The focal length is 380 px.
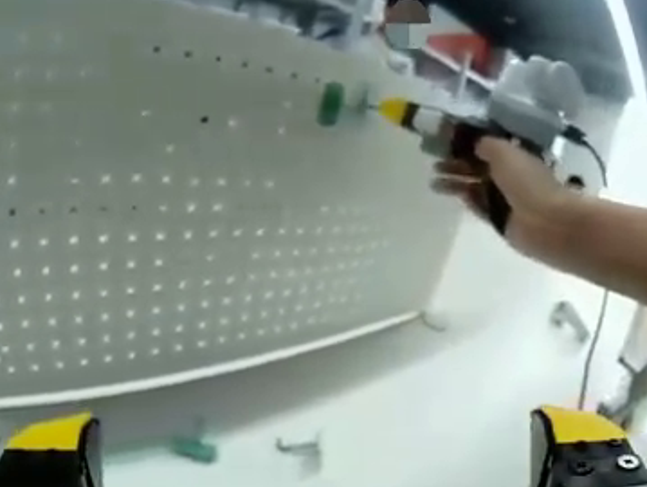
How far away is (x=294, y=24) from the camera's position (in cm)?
269.3

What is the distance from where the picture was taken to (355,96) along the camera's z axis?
37.9 cm

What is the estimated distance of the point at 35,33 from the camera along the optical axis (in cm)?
17.6

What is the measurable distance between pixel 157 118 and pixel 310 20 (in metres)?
3.023

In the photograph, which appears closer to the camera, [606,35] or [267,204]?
[267,204]

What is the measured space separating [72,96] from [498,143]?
320 millimetres

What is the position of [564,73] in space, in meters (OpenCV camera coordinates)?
(0.188, -0.130, 0.231)

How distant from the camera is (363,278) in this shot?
1.720ft

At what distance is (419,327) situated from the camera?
0.642m

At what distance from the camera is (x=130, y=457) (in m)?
0.279

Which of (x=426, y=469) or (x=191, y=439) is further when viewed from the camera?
(x=426, y=469)

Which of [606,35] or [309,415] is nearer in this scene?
[309,415]

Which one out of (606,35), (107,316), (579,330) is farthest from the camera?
(606,35)

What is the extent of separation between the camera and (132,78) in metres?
0.239

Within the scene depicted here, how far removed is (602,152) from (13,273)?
17.853ft

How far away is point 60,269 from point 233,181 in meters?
0.173

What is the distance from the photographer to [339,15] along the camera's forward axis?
2.646m

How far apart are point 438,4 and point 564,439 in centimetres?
433.3

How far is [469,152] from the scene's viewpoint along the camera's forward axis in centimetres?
29.8

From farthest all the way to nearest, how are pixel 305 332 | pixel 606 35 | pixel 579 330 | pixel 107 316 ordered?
1. pixel 606 35
2. pixel 579 330
3. pixel 305 332
4. pixel 107 316

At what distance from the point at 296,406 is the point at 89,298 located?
0.252m

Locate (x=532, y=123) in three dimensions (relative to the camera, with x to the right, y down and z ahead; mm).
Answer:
(163, -92, 255)

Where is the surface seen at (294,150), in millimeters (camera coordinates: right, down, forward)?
(-28, -90, 362)
